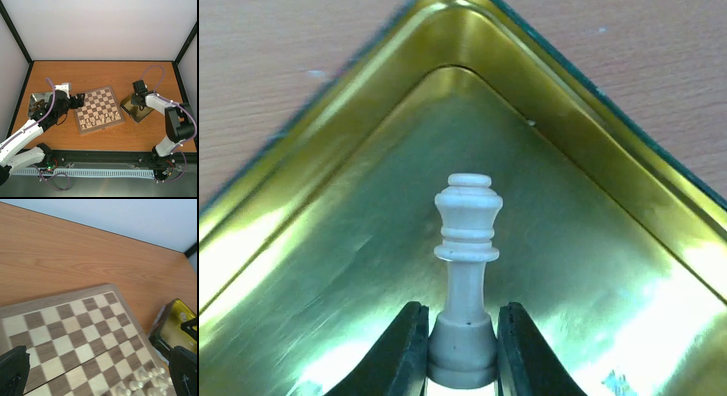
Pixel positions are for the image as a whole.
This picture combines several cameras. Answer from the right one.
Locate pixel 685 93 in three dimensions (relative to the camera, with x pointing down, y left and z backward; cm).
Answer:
(-3.9, -8.3, -13.9)

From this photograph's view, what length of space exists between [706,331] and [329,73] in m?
0.16

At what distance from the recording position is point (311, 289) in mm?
130

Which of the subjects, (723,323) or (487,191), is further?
(723,323)

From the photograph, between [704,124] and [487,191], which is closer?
[487,191]

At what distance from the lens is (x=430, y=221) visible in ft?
0.44

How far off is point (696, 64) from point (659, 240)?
6.8 cm

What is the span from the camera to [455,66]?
138 mm

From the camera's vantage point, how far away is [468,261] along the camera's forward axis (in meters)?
0.09

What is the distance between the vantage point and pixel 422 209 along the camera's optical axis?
134 mm

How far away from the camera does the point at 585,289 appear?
0.436ft

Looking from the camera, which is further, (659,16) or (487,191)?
(659,16)

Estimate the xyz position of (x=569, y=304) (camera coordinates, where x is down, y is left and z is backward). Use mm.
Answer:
(37, -37, -133)

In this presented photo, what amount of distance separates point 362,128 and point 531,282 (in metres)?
0.08

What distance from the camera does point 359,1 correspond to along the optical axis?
13.7 centimetres

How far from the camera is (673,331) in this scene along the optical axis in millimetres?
133

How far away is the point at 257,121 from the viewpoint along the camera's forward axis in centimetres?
13.4

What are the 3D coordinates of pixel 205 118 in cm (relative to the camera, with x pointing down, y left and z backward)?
(-2.9, 9.4, -13.4)

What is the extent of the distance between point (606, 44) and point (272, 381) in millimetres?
170

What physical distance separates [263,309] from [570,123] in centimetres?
12.5
